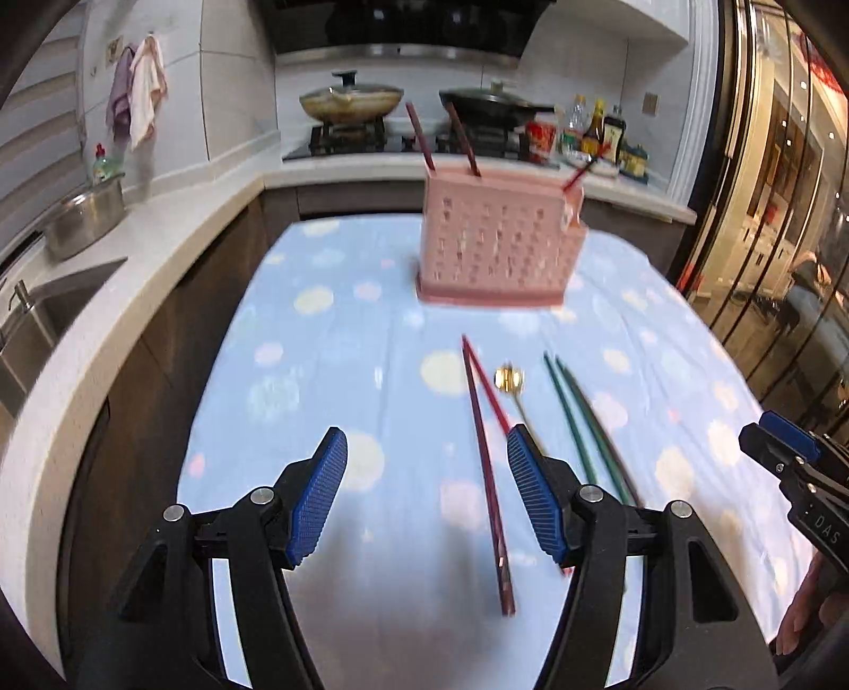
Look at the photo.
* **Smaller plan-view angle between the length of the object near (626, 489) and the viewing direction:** 18 degrees
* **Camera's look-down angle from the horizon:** 44 degrees
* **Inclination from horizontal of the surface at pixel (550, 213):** 88 degrees
